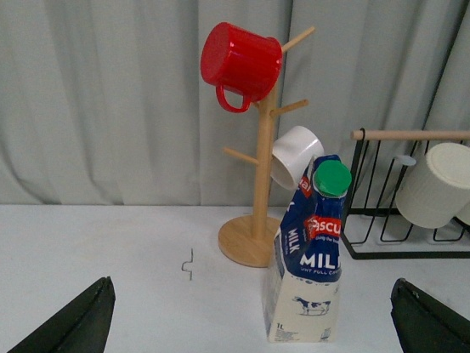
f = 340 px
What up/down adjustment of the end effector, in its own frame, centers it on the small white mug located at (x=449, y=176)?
It's 0.101 metres down in the gripper's frame.
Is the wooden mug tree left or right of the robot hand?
Right, no doubt.
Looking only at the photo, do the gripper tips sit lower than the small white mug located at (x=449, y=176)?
Yes.
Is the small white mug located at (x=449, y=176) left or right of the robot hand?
Right, no doubt.
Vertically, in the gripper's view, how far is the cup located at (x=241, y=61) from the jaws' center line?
0.026 metres up in the tool frame.
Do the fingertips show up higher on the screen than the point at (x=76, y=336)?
Yes.
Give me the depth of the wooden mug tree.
The wooden mug tree sits about 0.532 metres away.
